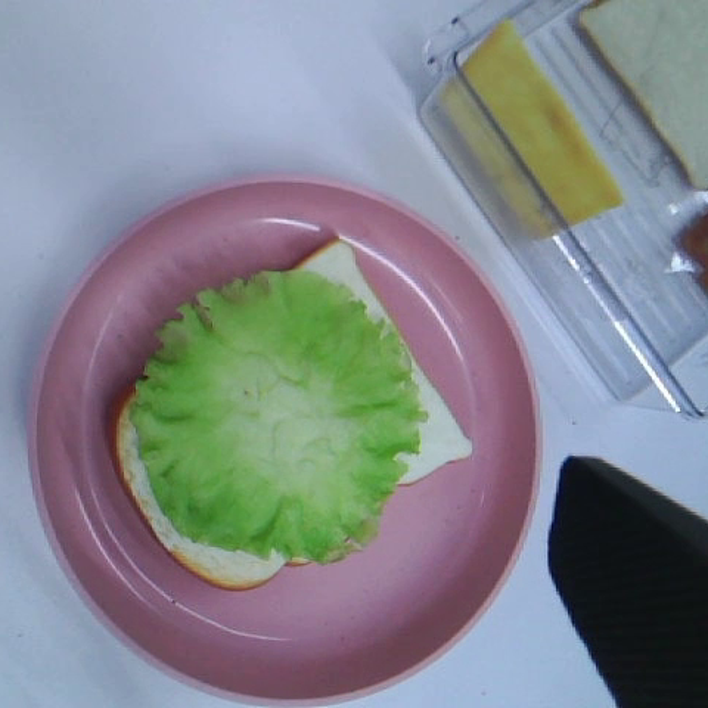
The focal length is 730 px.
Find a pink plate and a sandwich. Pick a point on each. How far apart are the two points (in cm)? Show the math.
Pink plate: pixel (325, 633), depth ≈ 30.7 cm
Sandwich: pixel (283, 409), depth ≈ 29.5 cm
Gap in the image plane ≈ 9.6 cm
Depth gap = 30.7 - 29.5 = 1.2 cm
Distance = sqrt(gap in the image plane^2 + depth gap^2) = sqrt(9.6^2 + 1.2^2) = 9.7 cm
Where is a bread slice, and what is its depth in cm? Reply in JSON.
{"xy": [443, 443], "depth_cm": 31.0}
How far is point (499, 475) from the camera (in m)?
0.323
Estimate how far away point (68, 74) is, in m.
0.318
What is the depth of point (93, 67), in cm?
32.0
